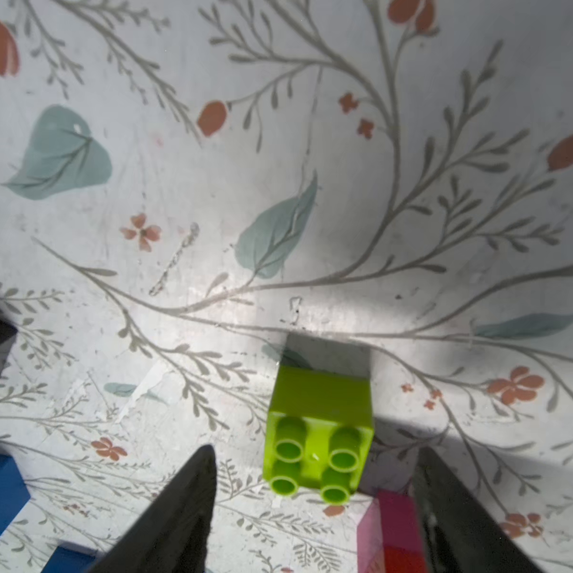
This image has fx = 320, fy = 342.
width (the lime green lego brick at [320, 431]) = 3.2 cm
